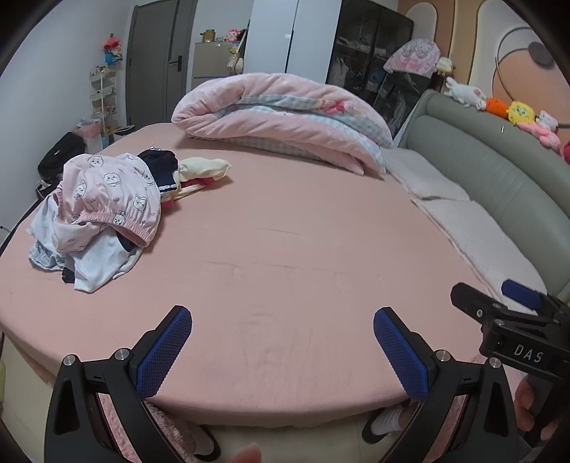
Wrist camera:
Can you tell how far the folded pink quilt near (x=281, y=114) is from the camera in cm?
~74.4 cm
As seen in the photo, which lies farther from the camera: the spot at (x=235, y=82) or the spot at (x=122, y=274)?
The spot at (x=235, y=82)
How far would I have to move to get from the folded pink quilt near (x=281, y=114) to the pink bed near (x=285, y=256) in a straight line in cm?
~59.5 cm
